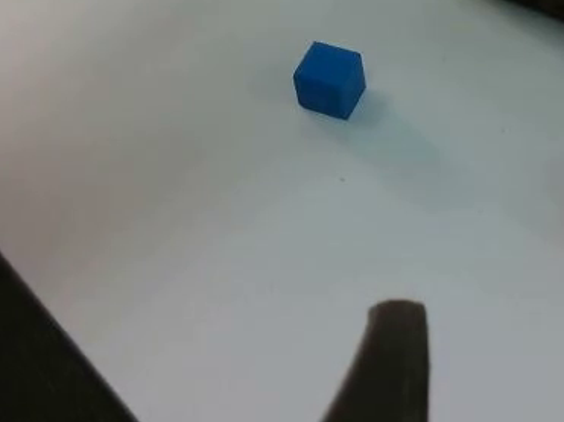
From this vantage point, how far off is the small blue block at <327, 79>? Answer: 497 millimetres
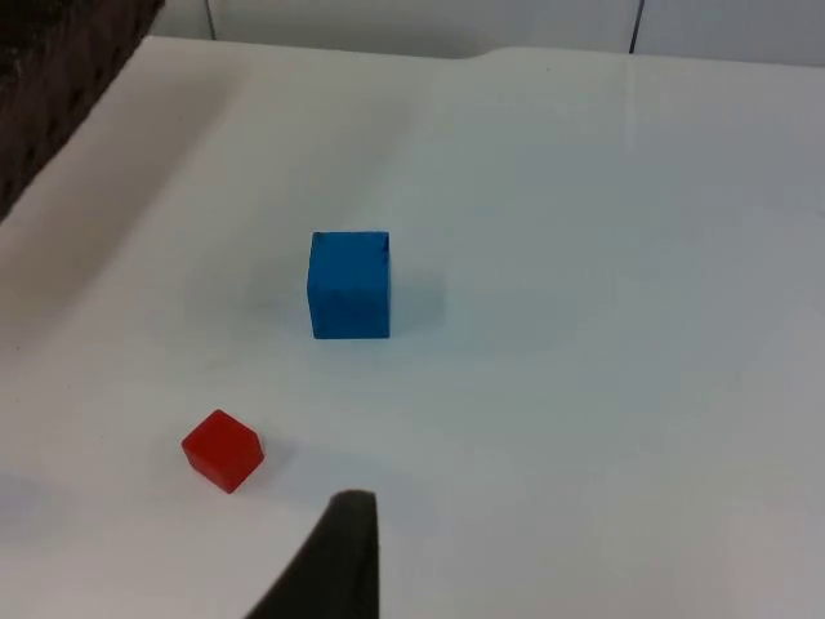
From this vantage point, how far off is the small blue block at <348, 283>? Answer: 471 millimetres
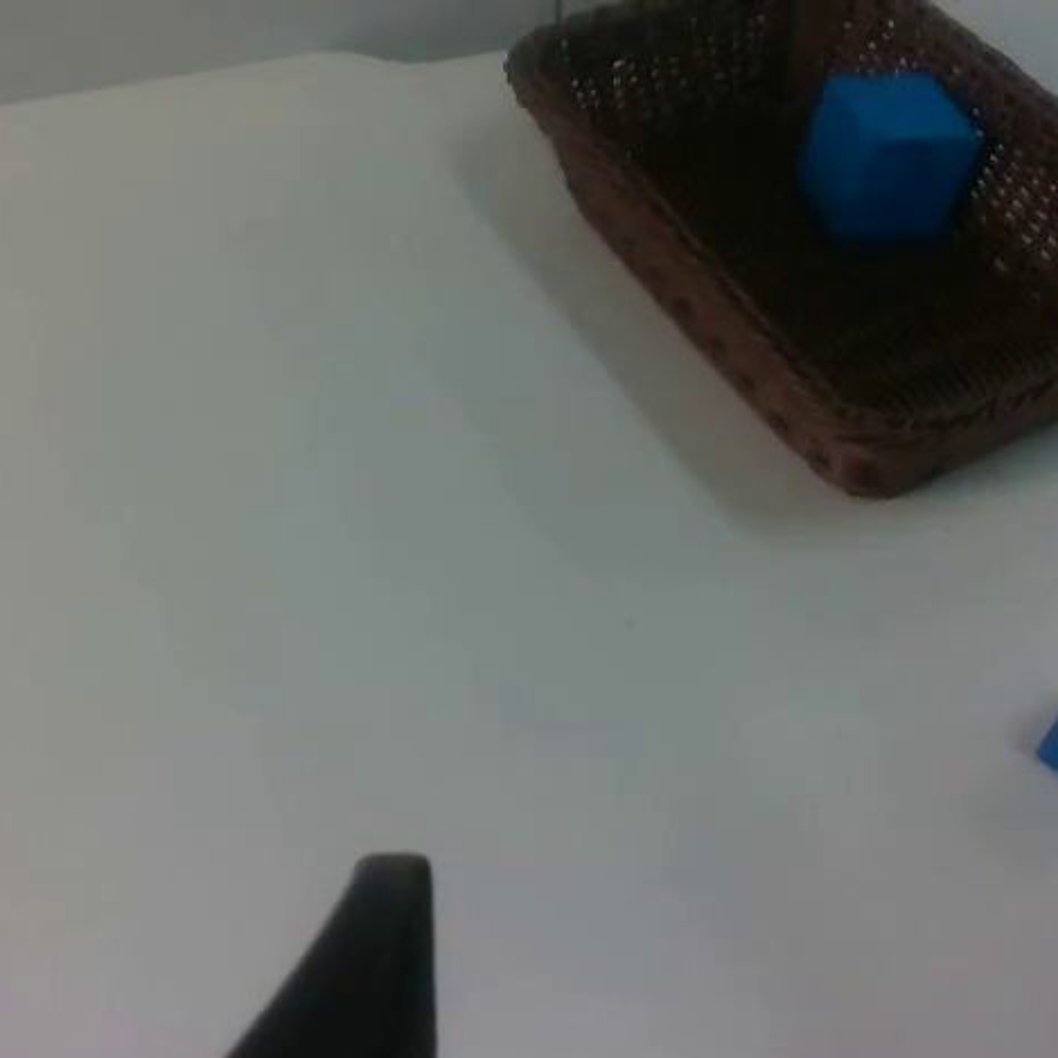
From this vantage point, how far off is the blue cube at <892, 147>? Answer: 573 millimetres
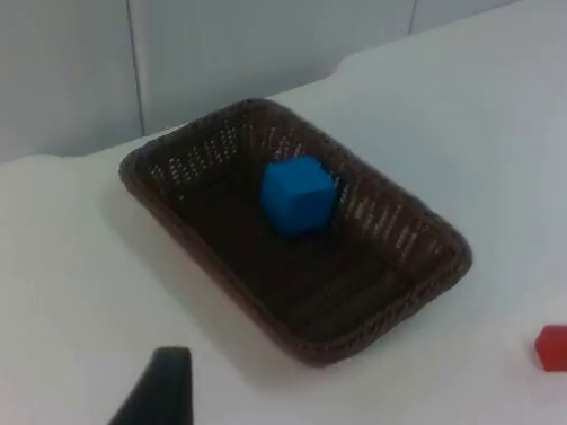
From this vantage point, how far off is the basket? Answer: 607 millimetres
